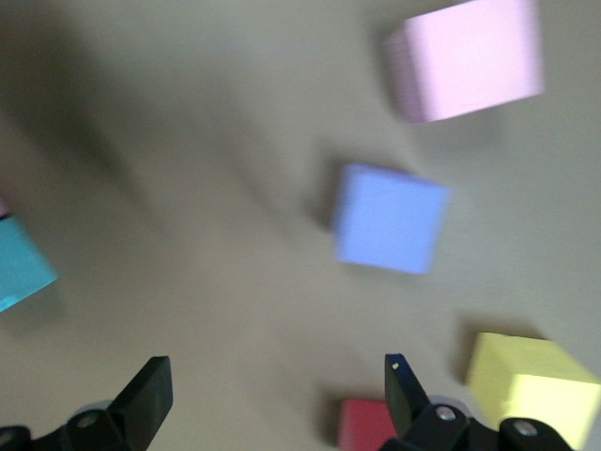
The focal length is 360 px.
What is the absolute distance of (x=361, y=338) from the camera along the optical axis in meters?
0.317

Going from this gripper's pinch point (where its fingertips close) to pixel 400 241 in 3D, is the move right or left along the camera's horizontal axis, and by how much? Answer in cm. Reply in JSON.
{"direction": "right", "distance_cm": 7.4}

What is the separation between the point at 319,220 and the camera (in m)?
0.291

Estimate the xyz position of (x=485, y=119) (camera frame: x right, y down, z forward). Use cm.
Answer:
(13.7, -8.1, 27.1)

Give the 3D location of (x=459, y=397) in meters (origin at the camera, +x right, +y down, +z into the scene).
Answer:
(0.145, 0.158, 0.333)

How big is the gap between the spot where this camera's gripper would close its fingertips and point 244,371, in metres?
0.181

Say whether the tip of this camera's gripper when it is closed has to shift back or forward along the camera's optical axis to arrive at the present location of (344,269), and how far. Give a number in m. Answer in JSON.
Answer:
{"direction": "forward", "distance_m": 0.138}

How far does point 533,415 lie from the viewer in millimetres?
271

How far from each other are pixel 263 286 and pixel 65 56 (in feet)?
0.743

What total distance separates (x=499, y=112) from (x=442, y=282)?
0.140m

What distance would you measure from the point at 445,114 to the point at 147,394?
0.686ft

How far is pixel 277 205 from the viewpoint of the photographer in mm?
287

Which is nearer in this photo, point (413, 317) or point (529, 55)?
point (529, 55)

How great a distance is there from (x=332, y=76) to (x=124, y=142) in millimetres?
164

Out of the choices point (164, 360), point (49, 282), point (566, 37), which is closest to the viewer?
point (164, 360)

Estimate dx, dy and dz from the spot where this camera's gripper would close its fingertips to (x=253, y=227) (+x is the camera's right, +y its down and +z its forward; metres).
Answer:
(-0.029, -0.059, 0.128)

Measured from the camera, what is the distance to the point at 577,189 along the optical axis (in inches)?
11.17

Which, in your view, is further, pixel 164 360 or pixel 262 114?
pixel 262 114

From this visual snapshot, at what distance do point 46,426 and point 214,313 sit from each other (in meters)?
0.204

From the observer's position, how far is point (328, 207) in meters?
0.288

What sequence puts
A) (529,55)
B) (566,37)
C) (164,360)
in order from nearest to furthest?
(164,360), (529,55), (566,37)

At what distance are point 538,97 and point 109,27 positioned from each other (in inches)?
12.46

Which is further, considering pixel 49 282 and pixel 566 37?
pixel 49 282

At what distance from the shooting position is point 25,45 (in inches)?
10.23

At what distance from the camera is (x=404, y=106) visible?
26.6cm

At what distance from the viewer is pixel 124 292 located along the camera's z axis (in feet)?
1.005

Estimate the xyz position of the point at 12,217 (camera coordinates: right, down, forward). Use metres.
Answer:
(-0.232, -0.008, 0.288)
